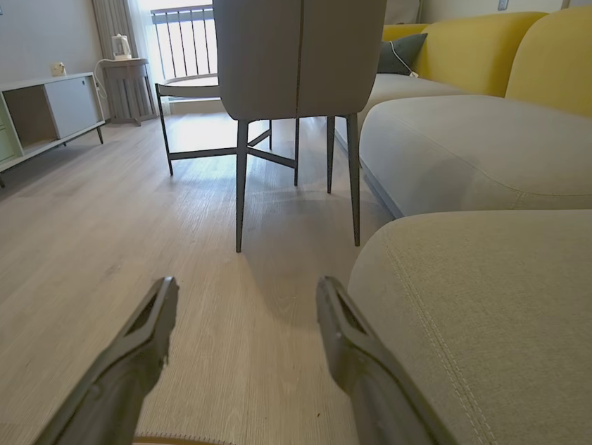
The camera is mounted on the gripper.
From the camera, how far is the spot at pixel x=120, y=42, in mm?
around 3120 mm
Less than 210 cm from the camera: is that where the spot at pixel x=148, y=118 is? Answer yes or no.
no
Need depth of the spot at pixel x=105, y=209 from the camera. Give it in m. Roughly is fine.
around 1.48 m
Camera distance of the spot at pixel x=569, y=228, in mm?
around 468 mm
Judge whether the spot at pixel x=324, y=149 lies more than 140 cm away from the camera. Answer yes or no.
yes
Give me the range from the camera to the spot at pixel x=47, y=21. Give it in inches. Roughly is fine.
around 99 in
